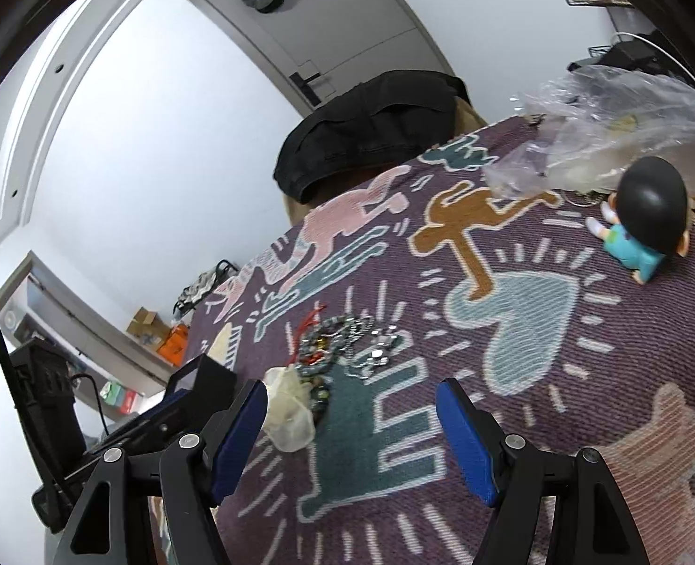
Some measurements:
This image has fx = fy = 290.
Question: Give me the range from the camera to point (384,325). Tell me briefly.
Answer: Depth: 264 millimeters.

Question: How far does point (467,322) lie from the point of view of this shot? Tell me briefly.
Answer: That's 211 millimeters.

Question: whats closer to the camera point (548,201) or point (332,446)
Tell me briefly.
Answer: Going with point (332,446).

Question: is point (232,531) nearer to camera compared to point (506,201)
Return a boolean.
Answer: true

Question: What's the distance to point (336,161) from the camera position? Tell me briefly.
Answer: Depth: 606 millimeters.

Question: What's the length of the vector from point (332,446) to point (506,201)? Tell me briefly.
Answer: 297 millimeters or so.

